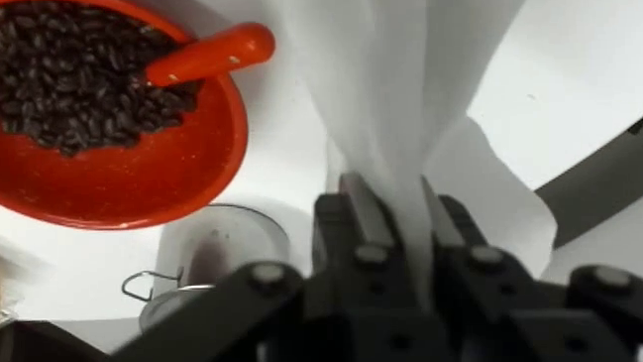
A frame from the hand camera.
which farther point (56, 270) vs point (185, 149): point (56, 270)
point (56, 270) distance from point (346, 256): 45 cm
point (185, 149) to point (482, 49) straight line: 25 cm
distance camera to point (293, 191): 46 cm
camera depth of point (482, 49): 16 cm
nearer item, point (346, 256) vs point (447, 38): point (346, 256)
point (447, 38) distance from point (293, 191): 31 cm
